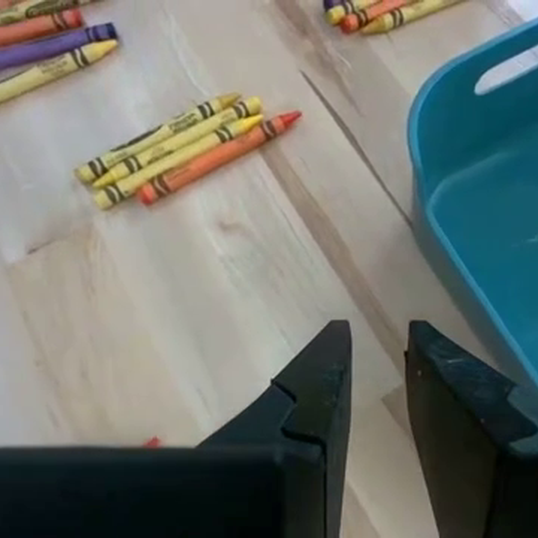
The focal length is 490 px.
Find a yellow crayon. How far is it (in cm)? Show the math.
Location: (245, 109)
Endpoints: (94, 181), (260, 102)
Size in pixels = sqrt((260 - 94)^2 + (181 - 102)^2) = 184 px
True size: about 9.1 cm
Distance = focal length * true size / size in pixels = 490 * 9.1 / 184 = 24.2 cm
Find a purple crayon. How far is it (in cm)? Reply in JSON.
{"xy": [26, 53], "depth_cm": 25.7}
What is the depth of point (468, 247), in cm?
23.3
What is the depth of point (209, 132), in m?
0.246
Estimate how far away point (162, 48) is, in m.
0.267
